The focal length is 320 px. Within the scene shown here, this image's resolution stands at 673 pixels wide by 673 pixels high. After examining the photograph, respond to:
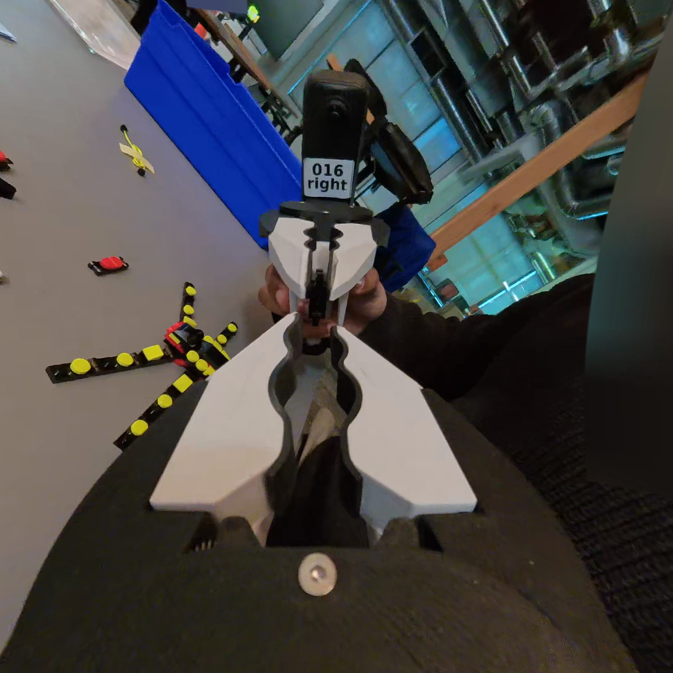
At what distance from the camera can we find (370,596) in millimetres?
46

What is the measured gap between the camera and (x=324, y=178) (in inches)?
10.43

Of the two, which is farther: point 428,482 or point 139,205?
point 139,205

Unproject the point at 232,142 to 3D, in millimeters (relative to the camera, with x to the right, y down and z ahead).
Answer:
(-139, -252, 434)

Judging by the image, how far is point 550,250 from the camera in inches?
195.01

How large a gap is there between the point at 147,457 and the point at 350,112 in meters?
0.249

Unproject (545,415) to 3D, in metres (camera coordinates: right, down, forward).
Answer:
(0.135, 0.053, 0.215)

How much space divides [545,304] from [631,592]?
0.263m

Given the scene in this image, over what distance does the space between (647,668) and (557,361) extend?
0.576 ft

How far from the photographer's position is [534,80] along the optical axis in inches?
148.30

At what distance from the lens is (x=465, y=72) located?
4.460m

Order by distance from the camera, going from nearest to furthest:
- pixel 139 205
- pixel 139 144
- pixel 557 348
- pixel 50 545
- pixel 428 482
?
pixel 428 482 → pixel 50 545 → pixel 557 348 → pixel 139 205 → pixel 139 144

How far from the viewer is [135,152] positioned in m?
0.340

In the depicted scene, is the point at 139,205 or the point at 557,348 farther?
the point at 139,205

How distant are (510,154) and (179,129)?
4522 millimetres

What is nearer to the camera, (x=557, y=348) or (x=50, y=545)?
(x=50, y=545)

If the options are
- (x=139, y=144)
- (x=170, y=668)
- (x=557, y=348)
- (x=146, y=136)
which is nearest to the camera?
(x=170, y=668)

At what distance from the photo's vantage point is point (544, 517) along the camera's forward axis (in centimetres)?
6.2

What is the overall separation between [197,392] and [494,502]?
0.077 metres

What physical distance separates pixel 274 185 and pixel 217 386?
1.376 feet

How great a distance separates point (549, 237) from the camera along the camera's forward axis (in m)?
4.903

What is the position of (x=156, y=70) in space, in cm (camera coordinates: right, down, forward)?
(-22.6, -32.9, 41.2)

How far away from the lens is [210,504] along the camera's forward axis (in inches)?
2.39
